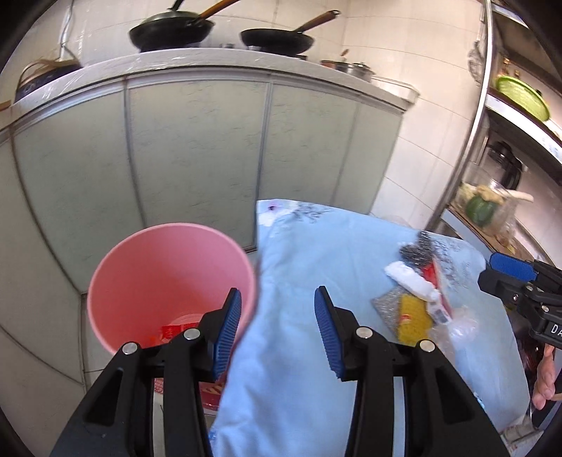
In this photo, of the white crumpled wrapper at column 411, row 277 and the pink bin at column 168, row 281, the more distant one is the pink bin.
The direct distance between the light blue cloth at column 316, row 266 and the pale green cabinet at column 197, row 148 works out to 18 in.
Between the red-and-white packet at column 436, row 281 and the dark scrubber at column 417, row 253, the more distant from the lens is the dark scrubber.
Of the pale green cabinet at column 197, row 148 and the yellow sponge at column 415, row 316, the one in front from the camera's view is the yellow sponge.
In this photo, of the point at column 288, row 153 and the light blue cloth at column 316, row 266, the more distant one is the point at column 288, row 153.
